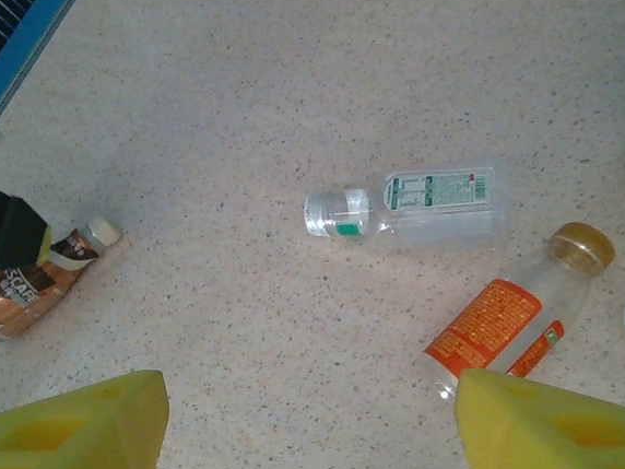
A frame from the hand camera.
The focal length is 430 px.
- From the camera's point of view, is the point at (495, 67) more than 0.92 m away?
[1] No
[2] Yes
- [1]
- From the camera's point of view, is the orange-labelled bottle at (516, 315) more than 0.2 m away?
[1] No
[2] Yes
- [2]
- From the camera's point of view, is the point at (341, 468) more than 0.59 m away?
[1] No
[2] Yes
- [1]
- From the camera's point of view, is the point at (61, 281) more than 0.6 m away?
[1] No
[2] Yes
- [1]
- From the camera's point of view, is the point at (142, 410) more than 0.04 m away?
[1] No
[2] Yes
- [2]
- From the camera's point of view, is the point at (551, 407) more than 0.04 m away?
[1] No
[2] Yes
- [2]
